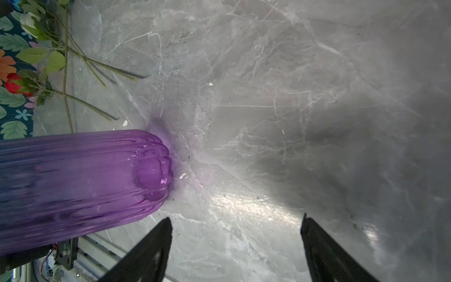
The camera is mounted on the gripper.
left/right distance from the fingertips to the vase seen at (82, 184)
5.4 inches to the left

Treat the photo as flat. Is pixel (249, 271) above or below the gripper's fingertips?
Below

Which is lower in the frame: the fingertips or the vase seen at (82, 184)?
The fingertips

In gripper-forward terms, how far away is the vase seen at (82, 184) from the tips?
Approximately 1.8 inches

